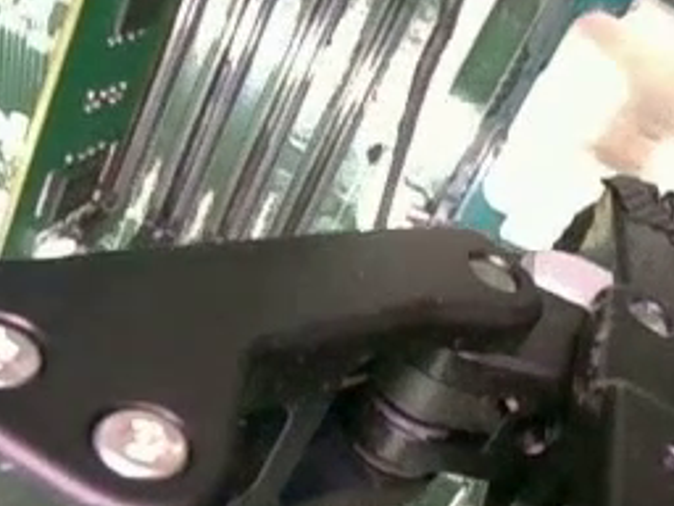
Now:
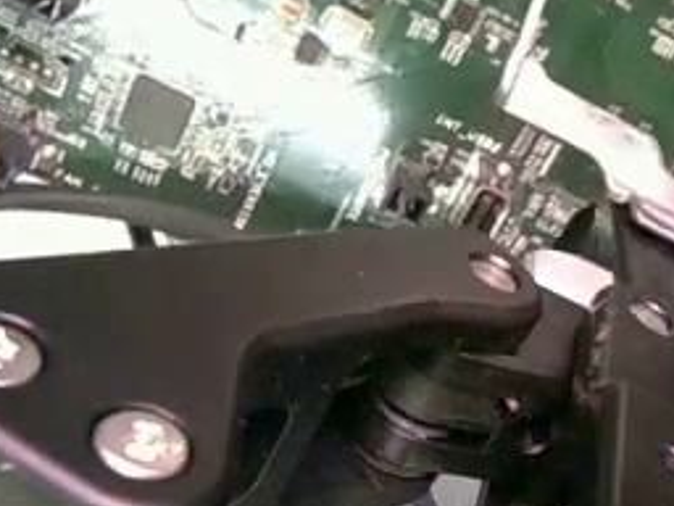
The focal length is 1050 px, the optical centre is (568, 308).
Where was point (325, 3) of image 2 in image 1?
hidden
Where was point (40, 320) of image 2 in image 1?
on the gripper
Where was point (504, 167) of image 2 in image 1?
hidden
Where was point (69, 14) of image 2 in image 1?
out of view
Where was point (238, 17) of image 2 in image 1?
hidden
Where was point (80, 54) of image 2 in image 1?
out of view
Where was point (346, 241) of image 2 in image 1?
on the gripper
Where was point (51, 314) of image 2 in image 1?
on the gripper
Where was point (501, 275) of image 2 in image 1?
on the gripper
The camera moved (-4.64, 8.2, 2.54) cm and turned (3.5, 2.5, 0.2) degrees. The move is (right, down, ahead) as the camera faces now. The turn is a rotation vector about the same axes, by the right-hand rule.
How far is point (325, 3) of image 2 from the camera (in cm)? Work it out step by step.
Match in image 1: hidden, so can't triangulate
Estimated depth ≈ 17.9 cm
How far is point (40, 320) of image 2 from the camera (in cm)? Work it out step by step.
Match in image 1: it moves with the camera, so can't triangulate
Estimated depth ≈ 7.3 cm
